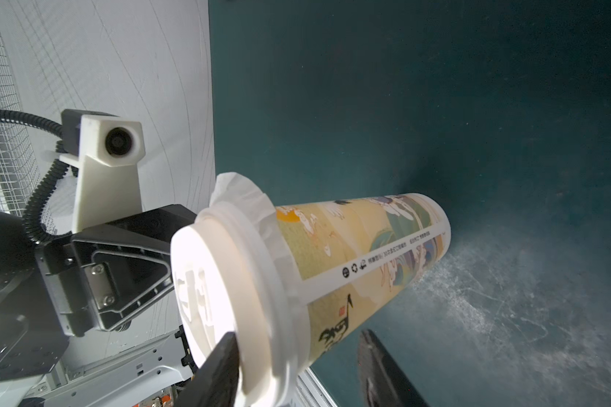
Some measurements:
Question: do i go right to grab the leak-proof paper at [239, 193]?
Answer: No

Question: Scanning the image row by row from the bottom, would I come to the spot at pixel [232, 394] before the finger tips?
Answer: Yes

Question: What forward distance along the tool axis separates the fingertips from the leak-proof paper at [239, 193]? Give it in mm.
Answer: 36 millimetres

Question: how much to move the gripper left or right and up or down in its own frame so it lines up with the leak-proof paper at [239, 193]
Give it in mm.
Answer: Left: 23 millimetres / up: 45 millimetres

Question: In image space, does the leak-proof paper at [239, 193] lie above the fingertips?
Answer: Yes

